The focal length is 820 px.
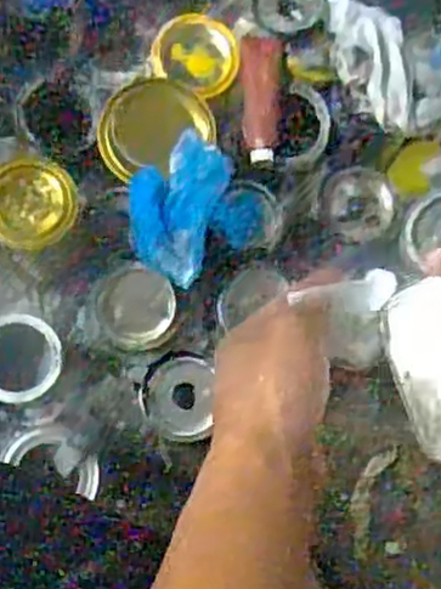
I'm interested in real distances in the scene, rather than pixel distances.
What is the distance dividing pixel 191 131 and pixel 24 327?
213 mm

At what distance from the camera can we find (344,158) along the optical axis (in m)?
0.721

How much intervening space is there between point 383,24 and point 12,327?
1.240 ft

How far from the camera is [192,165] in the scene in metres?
0.707

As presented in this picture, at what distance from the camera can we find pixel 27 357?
672mm

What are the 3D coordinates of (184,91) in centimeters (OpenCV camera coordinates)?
(-3.2, -16.8, 71.2)

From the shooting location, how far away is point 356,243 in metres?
0.728

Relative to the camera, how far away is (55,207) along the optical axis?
642mm

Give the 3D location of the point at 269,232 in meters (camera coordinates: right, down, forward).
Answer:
(0.041, -0.052, 0.727)

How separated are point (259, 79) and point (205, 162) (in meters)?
0.089

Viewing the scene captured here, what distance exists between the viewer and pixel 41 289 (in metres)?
0.734

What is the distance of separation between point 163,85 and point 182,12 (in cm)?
8.4

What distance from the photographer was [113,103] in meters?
0.695

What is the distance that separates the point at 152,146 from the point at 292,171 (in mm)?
121

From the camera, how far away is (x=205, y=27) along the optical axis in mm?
745

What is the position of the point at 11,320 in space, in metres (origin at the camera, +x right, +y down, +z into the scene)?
(-0.174, 0.021, 0.675)

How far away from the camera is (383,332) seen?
49.2cm
